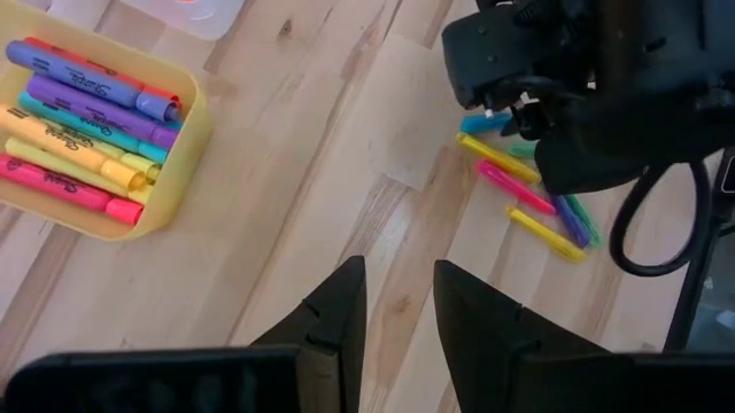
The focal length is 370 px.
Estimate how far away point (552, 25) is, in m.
0.203
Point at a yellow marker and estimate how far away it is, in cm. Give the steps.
Pixel: (563, 246)
Edges: (507, 209), (582, 260)
Span in the image = sqrt((582 - 507)**2 + (260 - 209)**2) = 91 px
True span ~ 8.5 cm
Depth = focal length * true span / span in the image = 370 * 8.5 / 91 = 34.6 cm
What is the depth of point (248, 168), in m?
0.317
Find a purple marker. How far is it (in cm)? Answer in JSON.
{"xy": [47, 91], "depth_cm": 27.2}
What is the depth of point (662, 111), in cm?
14.6
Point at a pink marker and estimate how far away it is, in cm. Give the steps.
Pixel: (488, 170)
Edges: (478, 163), (554, 214)
Span in the image = sqrt((554 - 478)**2 + (214 - 163)**2) = 92 px
True span ~ 8.6 cm
Depth = focal length * true span / span in the image = 370 * 8.6 / 92 = 34.6 cm
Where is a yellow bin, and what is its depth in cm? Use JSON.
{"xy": [24, 21], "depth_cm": 27.0}
